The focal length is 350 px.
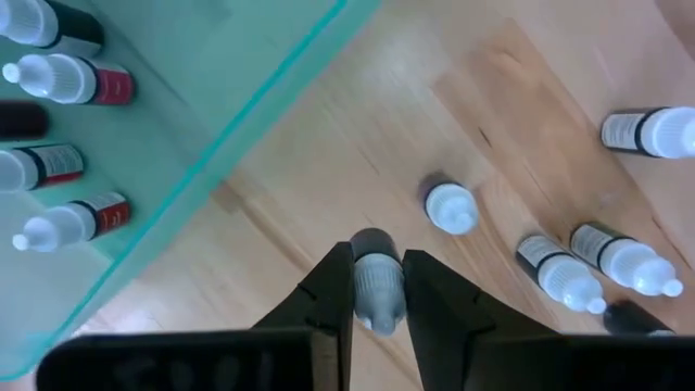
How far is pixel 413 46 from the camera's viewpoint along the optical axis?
0.149 metres

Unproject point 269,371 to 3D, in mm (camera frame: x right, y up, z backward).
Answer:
(-8, -18, -36)

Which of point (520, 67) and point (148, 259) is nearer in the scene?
point (520, 67)

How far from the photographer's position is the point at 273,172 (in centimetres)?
16.6

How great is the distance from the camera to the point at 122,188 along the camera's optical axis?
0.564 feet

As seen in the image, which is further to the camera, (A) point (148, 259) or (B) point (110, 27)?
(A) point (148, 259)

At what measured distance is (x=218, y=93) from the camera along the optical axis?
0.521ft

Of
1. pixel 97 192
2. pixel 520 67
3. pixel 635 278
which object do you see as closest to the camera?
pixel 635 278

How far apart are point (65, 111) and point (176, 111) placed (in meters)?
0.055

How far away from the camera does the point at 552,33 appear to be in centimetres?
14.5

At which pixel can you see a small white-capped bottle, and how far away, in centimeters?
(377, 292), 8.7 centimeters

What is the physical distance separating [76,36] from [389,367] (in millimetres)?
208

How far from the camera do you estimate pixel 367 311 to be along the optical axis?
8.7 cm

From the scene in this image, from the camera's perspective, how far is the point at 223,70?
0.156 m

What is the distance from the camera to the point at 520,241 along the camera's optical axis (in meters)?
0.166

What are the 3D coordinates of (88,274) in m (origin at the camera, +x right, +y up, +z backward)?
(-0.139, -0.040, -0.184)

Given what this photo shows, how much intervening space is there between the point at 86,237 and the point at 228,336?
14.8 centimetres

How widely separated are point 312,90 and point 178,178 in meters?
0.077
